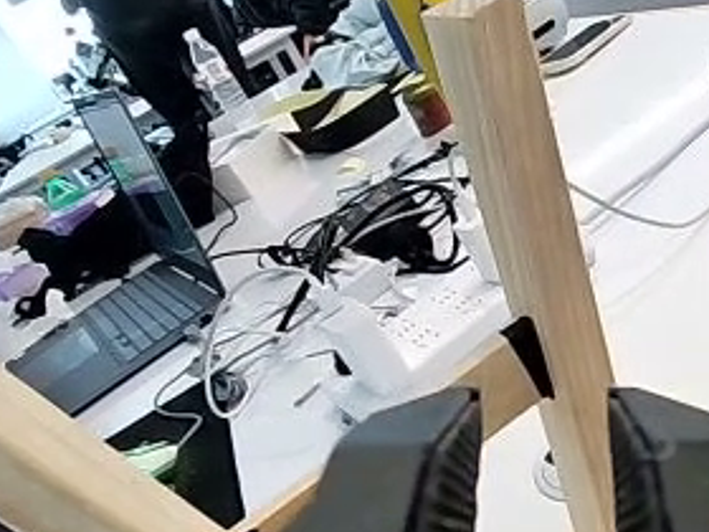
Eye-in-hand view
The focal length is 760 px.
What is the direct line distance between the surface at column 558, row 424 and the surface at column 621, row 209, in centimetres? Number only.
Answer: 40
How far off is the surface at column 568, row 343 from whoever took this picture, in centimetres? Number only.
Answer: 22
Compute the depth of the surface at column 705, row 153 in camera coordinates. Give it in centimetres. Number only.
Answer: 61
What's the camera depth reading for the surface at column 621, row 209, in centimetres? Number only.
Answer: 60
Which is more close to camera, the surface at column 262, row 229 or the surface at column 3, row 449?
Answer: surface at column 3, row 449
